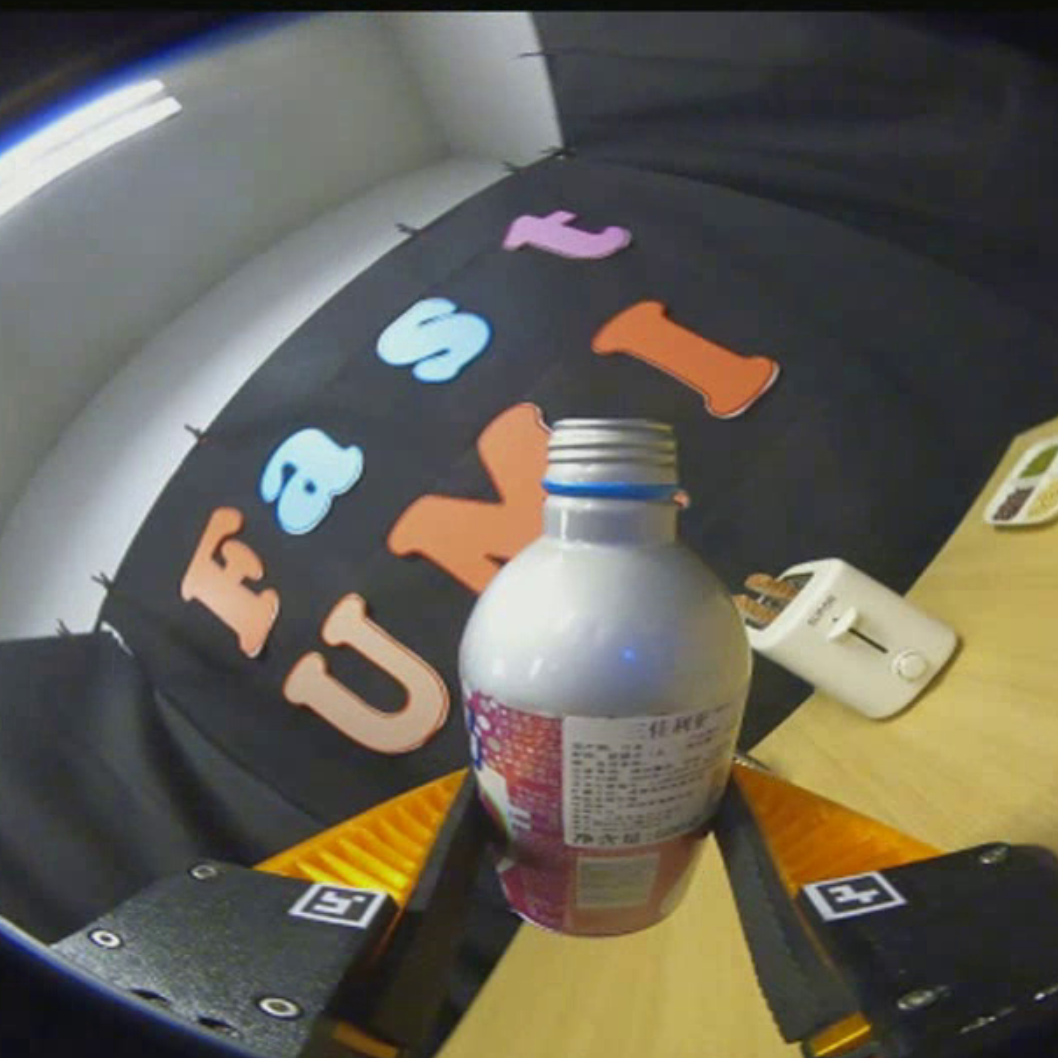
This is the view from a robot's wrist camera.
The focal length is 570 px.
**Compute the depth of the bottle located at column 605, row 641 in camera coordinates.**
about 0.098 meters

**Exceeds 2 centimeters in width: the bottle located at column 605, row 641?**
yes

